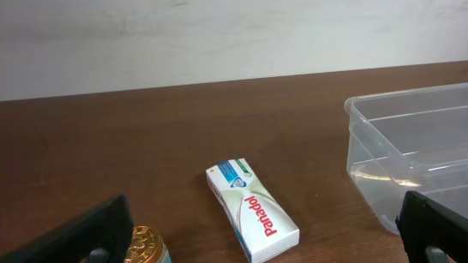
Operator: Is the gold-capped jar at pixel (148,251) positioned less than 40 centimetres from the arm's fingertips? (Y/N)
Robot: Y
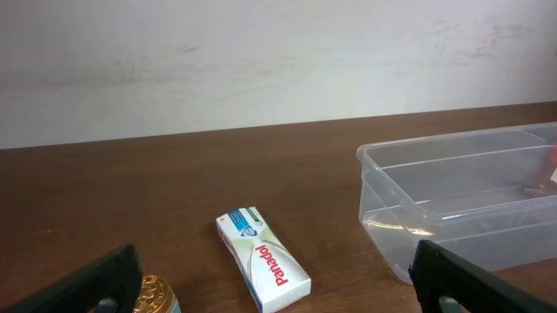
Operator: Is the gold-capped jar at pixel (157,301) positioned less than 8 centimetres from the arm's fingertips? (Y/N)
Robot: N
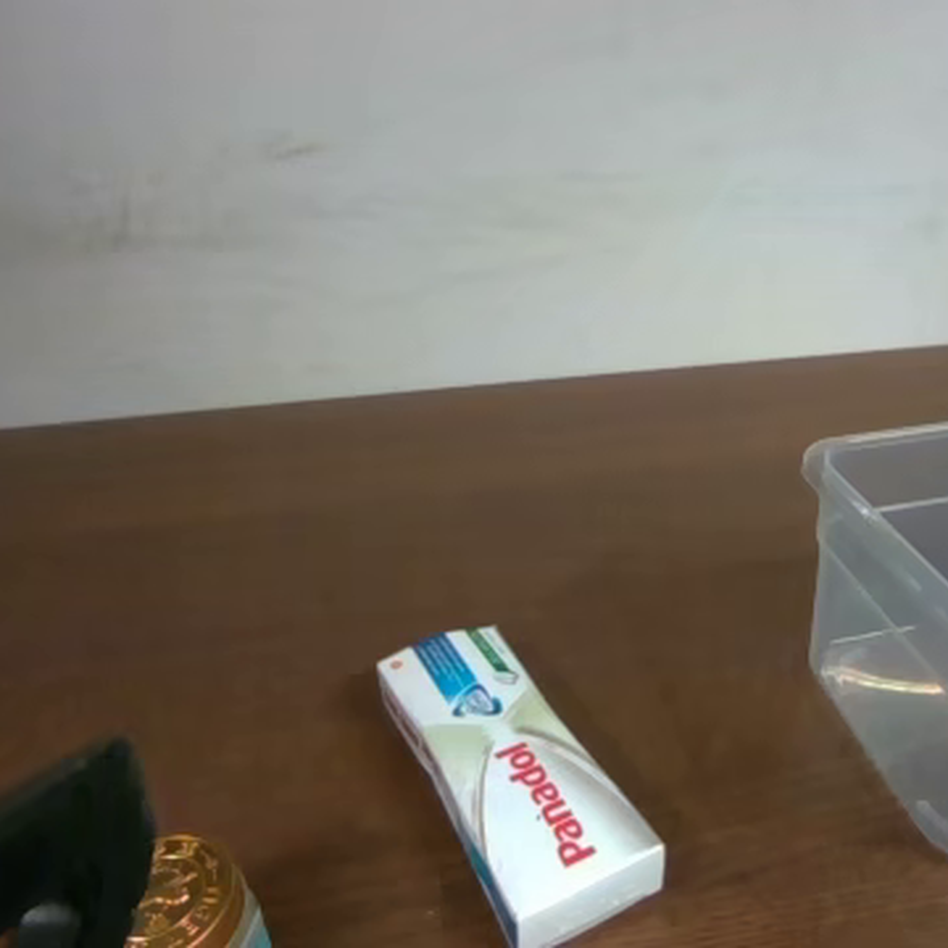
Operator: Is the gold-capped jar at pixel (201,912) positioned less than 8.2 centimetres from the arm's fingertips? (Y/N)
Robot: N
